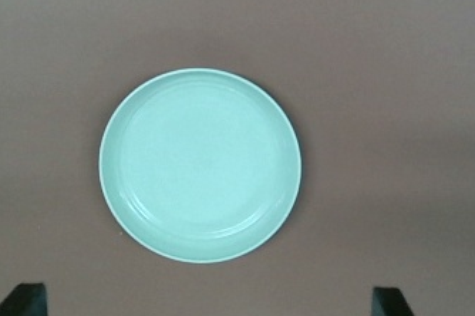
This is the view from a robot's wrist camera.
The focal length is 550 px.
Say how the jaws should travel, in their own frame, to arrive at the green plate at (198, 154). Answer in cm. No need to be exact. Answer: left: 4; down: 4; forward: 39
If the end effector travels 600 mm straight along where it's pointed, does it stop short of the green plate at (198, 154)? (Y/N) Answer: N.
